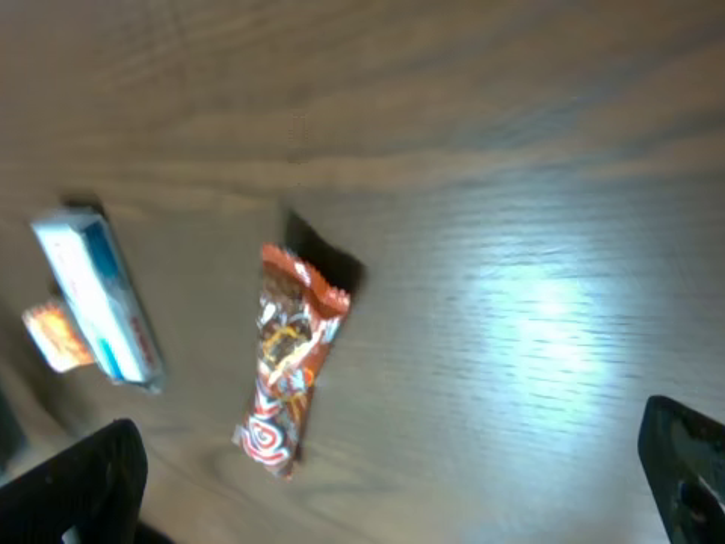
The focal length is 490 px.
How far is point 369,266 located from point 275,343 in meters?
0.066

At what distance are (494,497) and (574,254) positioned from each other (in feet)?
0.478

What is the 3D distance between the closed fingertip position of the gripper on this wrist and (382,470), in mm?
217

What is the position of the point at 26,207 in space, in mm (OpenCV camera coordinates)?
(-269, -52, 399)

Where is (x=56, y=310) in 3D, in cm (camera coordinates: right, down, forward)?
(-23.6, 3.0, 38.5)

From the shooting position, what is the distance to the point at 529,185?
0.575ft

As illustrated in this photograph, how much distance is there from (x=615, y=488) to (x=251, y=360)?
0.707 ft

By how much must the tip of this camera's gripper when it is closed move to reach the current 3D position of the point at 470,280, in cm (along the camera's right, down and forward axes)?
(4.3, -3.1, 11.1)

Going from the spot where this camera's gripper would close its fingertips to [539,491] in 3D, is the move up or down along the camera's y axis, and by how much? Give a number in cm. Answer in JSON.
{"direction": "down", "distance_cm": 7.2}

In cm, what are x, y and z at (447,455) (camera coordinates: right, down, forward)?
(4.6, 9.7, 25.8)

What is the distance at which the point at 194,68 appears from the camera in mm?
238

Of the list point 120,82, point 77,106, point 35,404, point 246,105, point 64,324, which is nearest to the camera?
point 246,105

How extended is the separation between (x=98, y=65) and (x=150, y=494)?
44.9cm

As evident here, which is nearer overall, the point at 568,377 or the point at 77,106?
the point at 568,377

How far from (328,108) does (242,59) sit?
4.9 centimetres

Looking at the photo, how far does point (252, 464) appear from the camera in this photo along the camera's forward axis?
380 mm

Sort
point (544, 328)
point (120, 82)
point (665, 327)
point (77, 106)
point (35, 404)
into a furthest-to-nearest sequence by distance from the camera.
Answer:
point (35, 404)
point (77, 106)
point (120, 82)
point (544, 328)
point (665, 327)

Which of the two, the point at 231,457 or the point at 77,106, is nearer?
the point at 77,106

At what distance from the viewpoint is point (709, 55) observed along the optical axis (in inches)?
5.21

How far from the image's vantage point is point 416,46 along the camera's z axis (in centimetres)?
17.6

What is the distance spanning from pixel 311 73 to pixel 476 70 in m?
0.072

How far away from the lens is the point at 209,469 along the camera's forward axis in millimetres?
427

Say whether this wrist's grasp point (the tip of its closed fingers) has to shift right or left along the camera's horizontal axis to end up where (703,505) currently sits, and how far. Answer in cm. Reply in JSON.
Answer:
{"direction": "right", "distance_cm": 5.4}

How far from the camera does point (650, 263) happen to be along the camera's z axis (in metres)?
0.164

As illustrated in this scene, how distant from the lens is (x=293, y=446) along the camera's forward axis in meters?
0.315

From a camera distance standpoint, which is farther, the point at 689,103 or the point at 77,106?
the point at 77,106

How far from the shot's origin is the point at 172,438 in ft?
1.440
